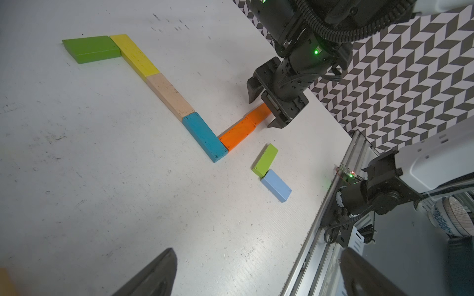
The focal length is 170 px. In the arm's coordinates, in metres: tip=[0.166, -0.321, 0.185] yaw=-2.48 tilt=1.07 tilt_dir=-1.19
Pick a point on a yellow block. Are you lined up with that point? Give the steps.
Yellow block: at (135, 58)
Where the gripper would land if lowered straight down: (196, 258)
Gap right in the image ≈ -0.151 m
Gap up in the image ≈ 0.283 m
Image right, in the arm's axes = (cos(yaw), sin(yaw)) = (cos(-2.48), sin(-2.48)) = (-0.789, -0.614)
Image up, in the arm's axes = (-sin(yaw), cos(yaw)) = (0.614, -0.789)
Move = gap right × image right + gap up × image up = -0.151 × (-0.789, -0.614) + 0.283 × (0.614, -0.789) = (0.293, -0.131) m
Goal = tip + move = (0.166, -0.321) + (0.293, -0.131) = (0.459, -0.452) m
Length of the move = √(0.293² + (-0.131)²) = 0.321 m
Lined up (within 0.02 m)? 0.321 ≥ 0.02, so no
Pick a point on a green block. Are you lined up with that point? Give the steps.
Green block: at (88, 49)
Where the gripper would land if lowered straight down: (196, 258)
Gap right in the image ≈ -0.208 m
Gap up in the image ≈ 0.259 m
Image right, in the arm's axes = (cos(yaw), sin(yaw)) = (cos(-2.48), sin(-2.48)) = (-0.789, -0.614)
Image up, in the arm's axes = (-sin(yaw), cos(yaw)) = (0.614, -0.789)
Move = gap right × image right + gap up × image up = -0.208 × (-0.789, -0.614) + 0.259 × (0.614, -0.789) = (0.323, -0.077) m
Goal = tip + move = (0.166, -0.321) + (0.323, -0.077) = (0.489, -0.398) m
Length of the move = √(0.323² + (-0.077)²) = 0.332 m
Lined up (within 0.02 m)? 0.332 ≥ 0.02, so no
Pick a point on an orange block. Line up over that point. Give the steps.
Orange block: at (244, 127)
Where the gripper would land if lowered straight down: (196, 258)
Gap right in the image ≈ 0.063 m
Gap up in the image ≈ 0.221 m
Image right, in the arm's axes = (cos(yaw), sin(yaw)) = (cos(-2.48), sin(-2.48)) = (-0.789, -0.614)
Image up, in the arm's axes = (-sin(yaw), cos(yaw)) = (0.614, -0.789)
Move = gap right × image right + gap up × image up = 0.063 × (-0.789, -0.614) + 0.221 × (0.614, -0.789) = (0.086, -0.213) m
Goal = tip + move = (0.166, -0.321) + (0.086, -0.213) = (0.252, -0.534) m
Length of the move = √(0.086² + (-0.213)²) = 0.230 m
Lined up already (within 0.02 m)? 0.230 ≥ 0.02, so no
